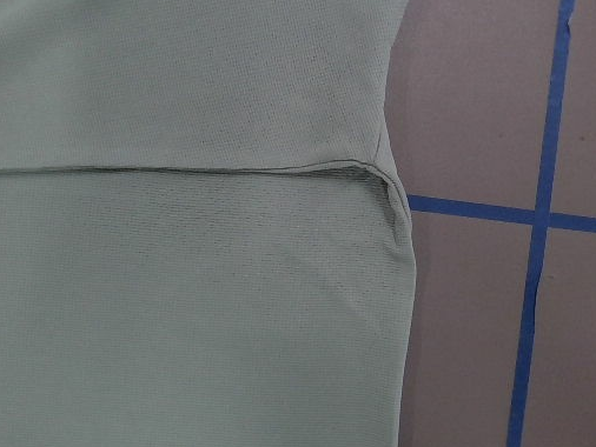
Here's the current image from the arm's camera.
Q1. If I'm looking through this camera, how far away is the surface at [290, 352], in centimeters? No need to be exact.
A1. Close to 36 cm.

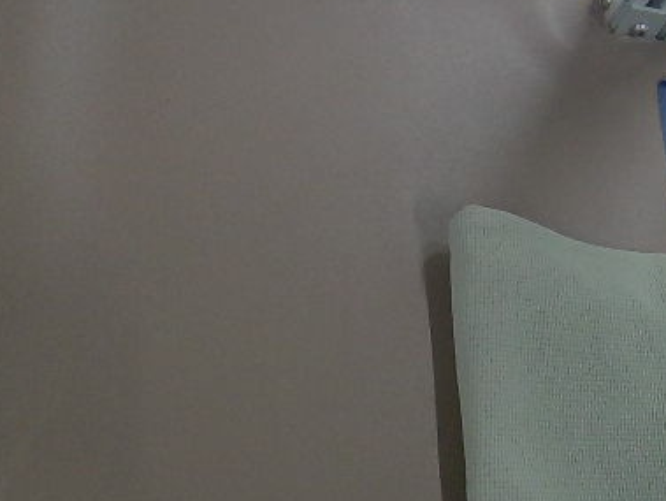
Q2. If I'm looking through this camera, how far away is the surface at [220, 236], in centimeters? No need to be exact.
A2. Close to 37 cm.

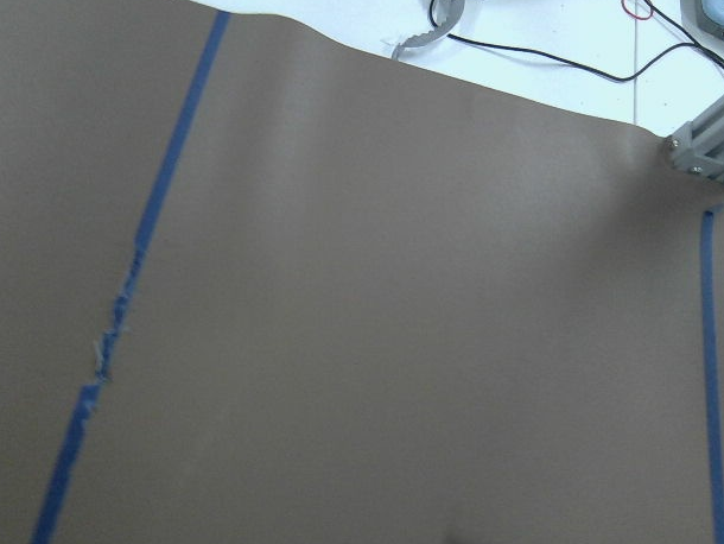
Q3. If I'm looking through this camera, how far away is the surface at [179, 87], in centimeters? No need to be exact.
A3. Close to 45 cm.

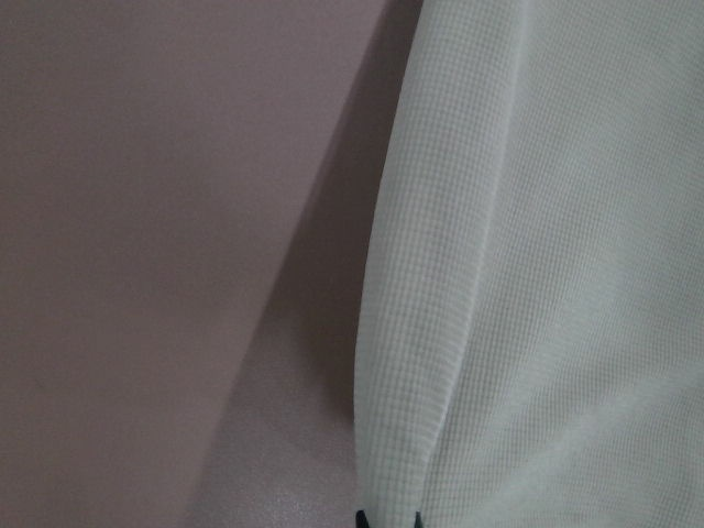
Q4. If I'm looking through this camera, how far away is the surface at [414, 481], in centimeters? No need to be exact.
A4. Close to 14 cm.

